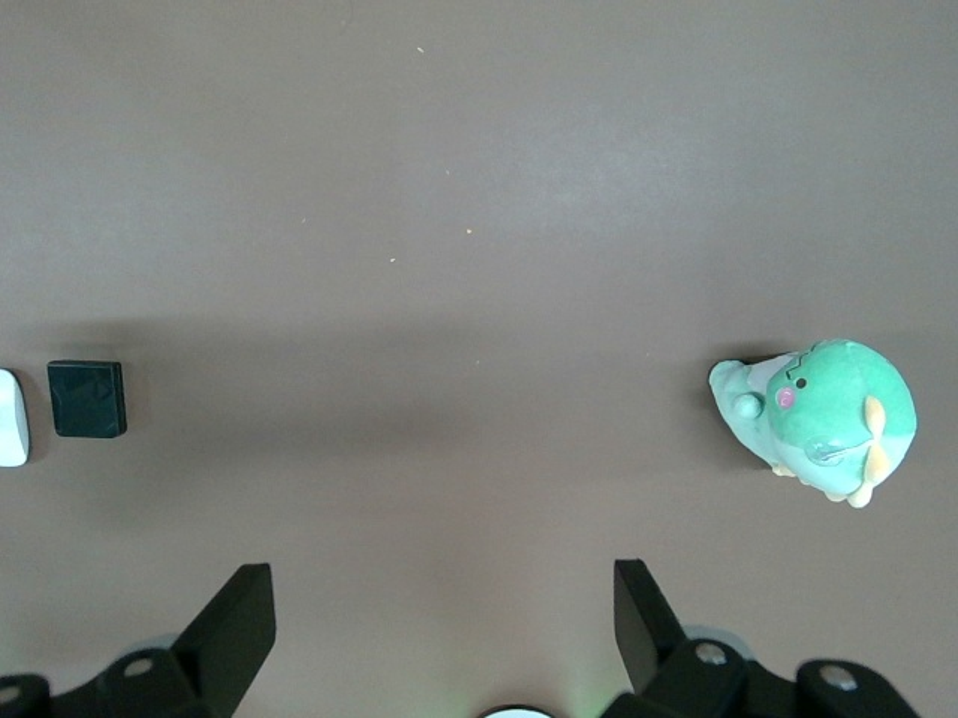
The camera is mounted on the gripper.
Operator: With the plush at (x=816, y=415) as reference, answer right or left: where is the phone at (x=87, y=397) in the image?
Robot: left
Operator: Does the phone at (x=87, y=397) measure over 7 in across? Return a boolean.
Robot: false
